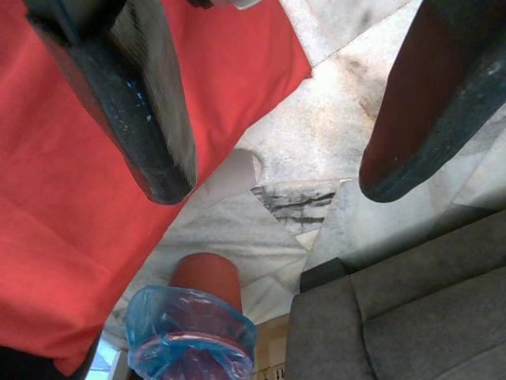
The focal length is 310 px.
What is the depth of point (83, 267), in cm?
34.8
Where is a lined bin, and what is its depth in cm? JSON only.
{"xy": [194, 336], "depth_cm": 63.1}
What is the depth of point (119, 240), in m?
0.372
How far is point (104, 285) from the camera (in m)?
0.370
